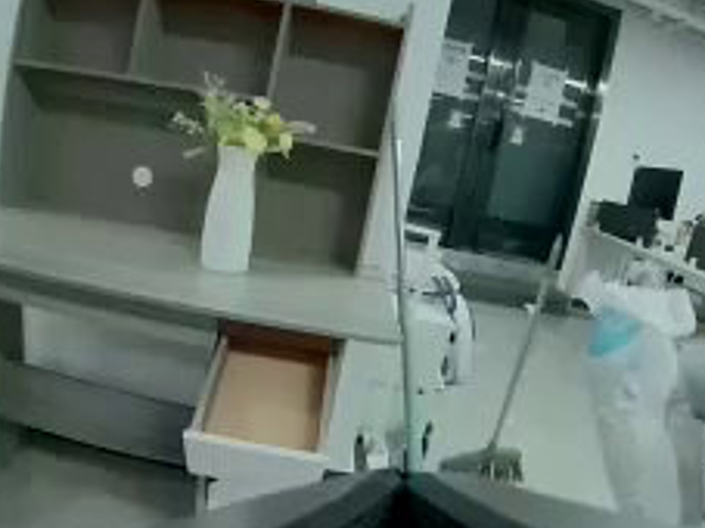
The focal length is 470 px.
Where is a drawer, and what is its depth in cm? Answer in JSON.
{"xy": [271, 386], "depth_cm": 75.4}
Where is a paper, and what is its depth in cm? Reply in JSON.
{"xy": [451, 76], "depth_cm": 363.0}
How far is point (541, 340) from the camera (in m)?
3.147
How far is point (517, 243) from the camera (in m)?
3.923
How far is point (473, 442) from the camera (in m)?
1.761
